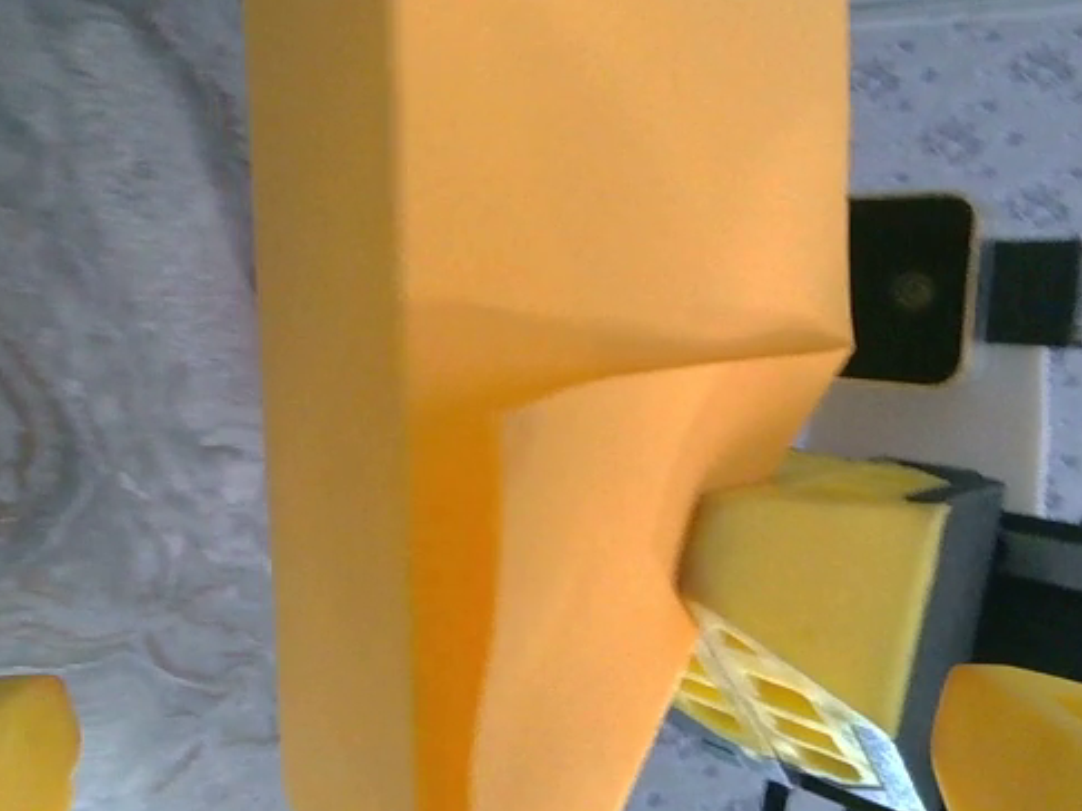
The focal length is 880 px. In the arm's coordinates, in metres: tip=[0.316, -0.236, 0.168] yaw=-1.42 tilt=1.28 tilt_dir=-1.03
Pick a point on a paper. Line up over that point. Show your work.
Paper: at (548, 83)
Spot straight below the gripper: (499, 720)
Error right in the image ≈ 0.009 m
Error up in the image ≈ 0.068 m
Image right, in the arm's axes = (cos(yaw), sin(yaw)) = (cos(-1.42), sin(-1.42)) = (0.150, -0.989)
Image up, in the arm's axes = (-sin(yaw), cos(yaw)) = (0.989, 0.150)
Move = error right · image right + error up · image up = 0.009 · (0.150, -0.989) + 0.068 · (0.989, 0.150) = (0.069, 0.001) m
New position = tip + move = (0.316, -0.236) + (0.069, 0.001) = (0.385, -0.235) m
Distance to move = √(0.069² + 0.001²) = 0.069 m
Lined up already (within 0.02 m)? 0.069 ≥ 0.02, so no
